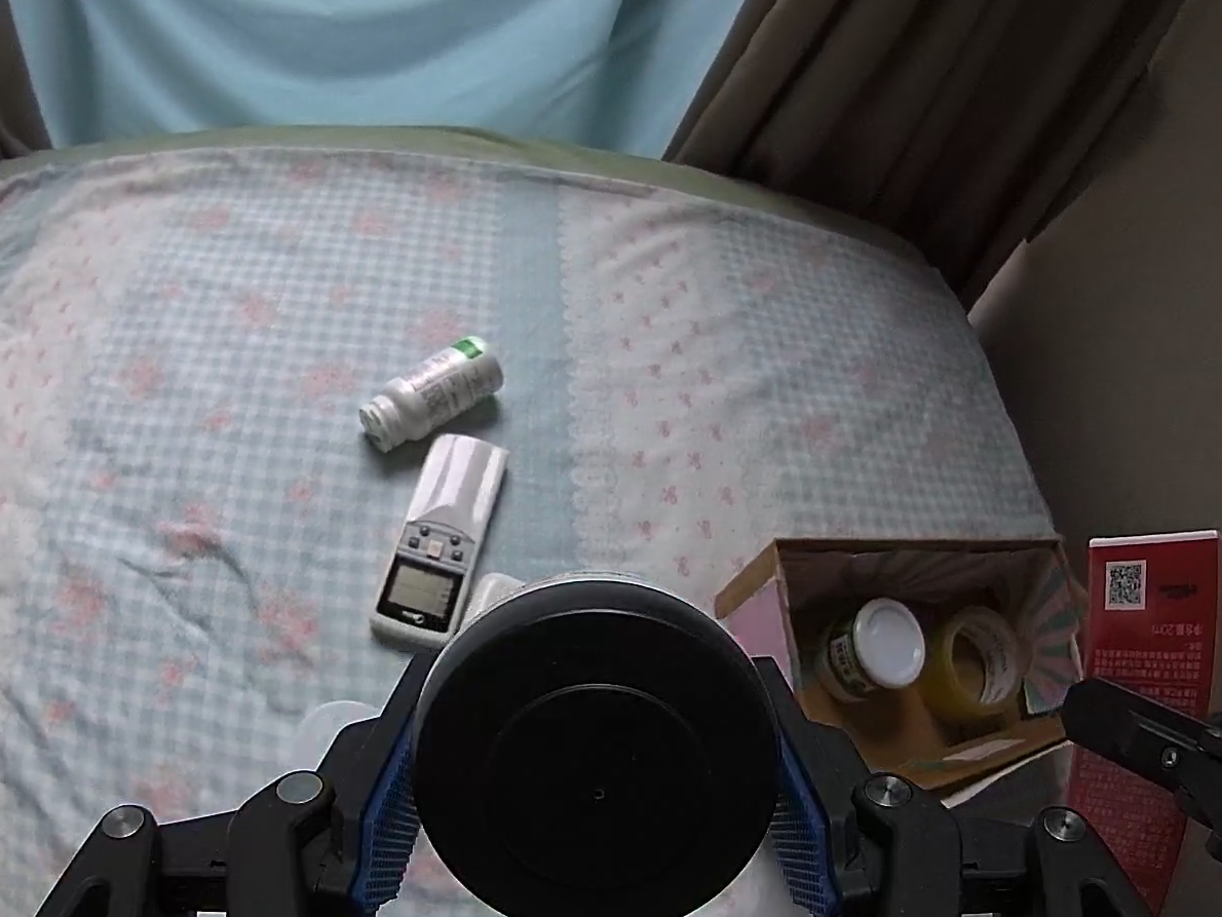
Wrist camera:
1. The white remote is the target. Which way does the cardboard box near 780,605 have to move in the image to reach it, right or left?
left
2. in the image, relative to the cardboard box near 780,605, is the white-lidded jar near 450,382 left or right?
left
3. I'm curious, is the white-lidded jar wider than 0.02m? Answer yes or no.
yes
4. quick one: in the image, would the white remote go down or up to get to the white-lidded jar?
up
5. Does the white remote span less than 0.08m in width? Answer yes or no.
yes
